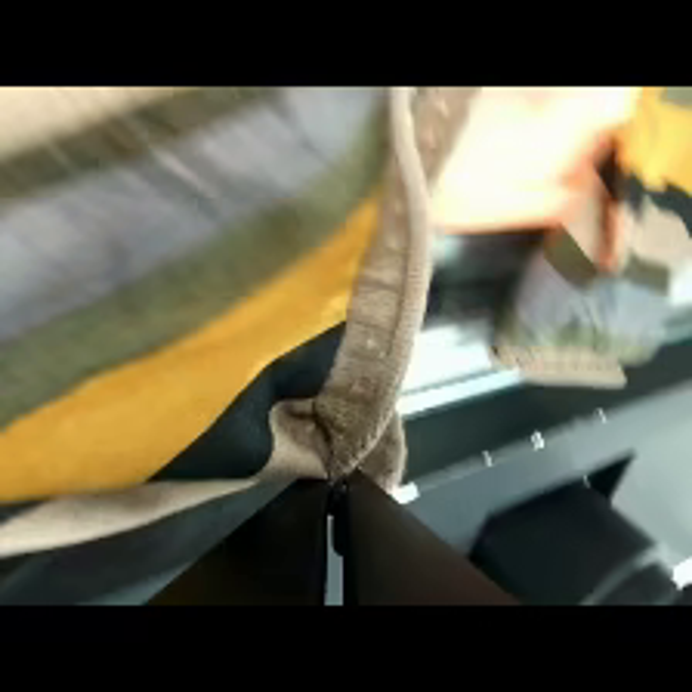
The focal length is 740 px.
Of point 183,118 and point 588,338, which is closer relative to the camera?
point 183,118

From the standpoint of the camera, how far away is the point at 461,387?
313mm

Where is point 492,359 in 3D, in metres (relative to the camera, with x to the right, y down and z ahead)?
(0.072, 0.001, 0.316)

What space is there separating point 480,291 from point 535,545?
116 mm

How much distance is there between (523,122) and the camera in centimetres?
23.8

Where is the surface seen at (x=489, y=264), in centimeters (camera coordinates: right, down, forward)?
(6.4, -3.6, 28.6)

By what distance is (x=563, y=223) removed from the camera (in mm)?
276

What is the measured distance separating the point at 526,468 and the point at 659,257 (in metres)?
0.10

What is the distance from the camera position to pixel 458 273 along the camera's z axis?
280 mm

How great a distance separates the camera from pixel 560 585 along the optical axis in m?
0.31

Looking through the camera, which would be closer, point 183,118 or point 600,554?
point 183,118

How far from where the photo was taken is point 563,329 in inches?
11.19

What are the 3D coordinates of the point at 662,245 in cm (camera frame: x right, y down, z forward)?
(13.4, -4.5, 29.3)

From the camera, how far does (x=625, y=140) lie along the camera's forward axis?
0.852 feet

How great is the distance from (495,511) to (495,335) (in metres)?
0.08

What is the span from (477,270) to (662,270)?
77 mm

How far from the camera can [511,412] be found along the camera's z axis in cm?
32.2

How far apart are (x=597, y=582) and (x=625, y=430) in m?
0.09

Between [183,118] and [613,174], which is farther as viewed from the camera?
[613,174]

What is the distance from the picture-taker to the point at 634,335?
0.983 ft

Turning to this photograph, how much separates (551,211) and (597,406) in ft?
0.38
